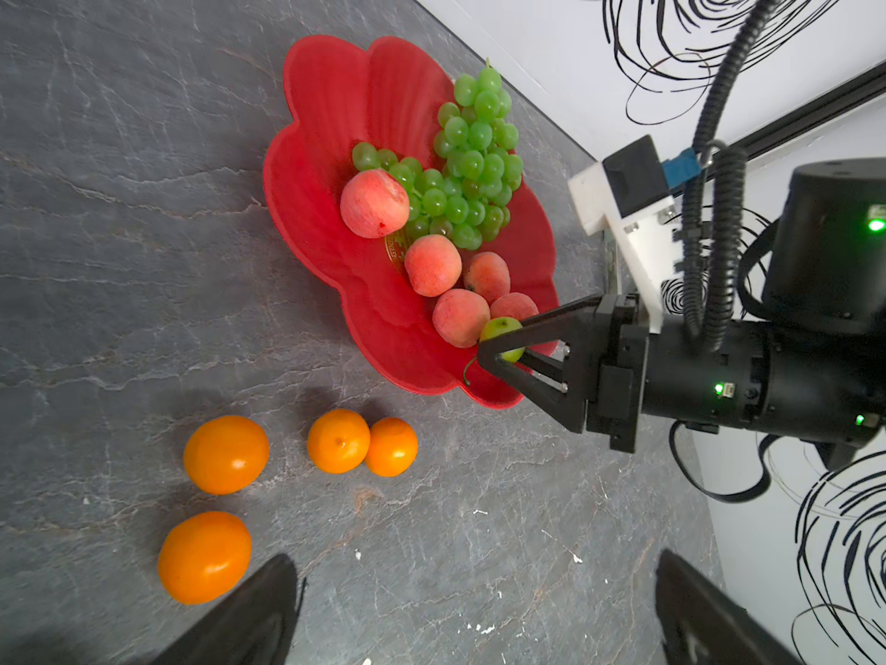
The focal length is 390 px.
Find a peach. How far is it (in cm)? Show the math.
Position in the image: (372, 199)
Edge pixels: (350, 229), (397, 182)
Apparent size = √((397 - 350)² + (229 - 182)²) = 66 px
Actual size ≈ 4.2 cm
Depth = focal length · actual size / apparent size = 390 · 4.2 / 66 = 24.8 cm
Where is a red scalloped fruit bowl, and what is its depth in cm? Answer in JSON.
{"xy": [361, 94], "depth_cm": 26.4}
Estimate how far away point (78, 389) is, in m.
0.159
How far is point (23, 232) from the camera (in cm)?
15.8
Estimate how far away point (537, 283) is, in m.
0.352
